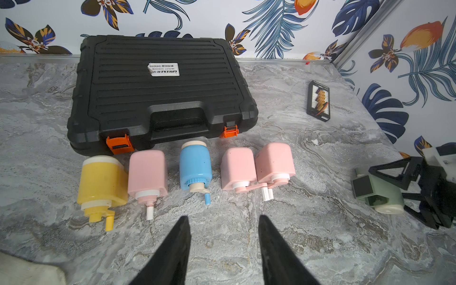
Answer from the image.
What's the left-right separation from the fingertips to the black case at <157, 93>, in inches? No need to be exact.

About 5 inches to the left, I think.

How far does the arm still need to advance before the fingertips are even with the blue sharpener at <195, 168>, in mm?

152 millimeters ahead.

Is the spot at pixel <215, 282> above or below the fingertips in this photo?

In the photo, the spot at pixel <215, 282> is below the fingertips.

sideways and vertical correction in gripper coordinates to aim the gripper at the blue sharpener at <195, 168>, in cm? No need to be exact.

Shift 5 centimeters to the left and 8 centimeters down.

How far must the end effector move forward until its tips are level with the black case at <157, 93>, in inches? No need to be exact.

Approximately 10 inches.

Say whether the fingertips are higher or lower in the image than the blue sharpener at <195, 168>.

In the image, the fingertips appear lower than the blue sharpener at <195, 168>.

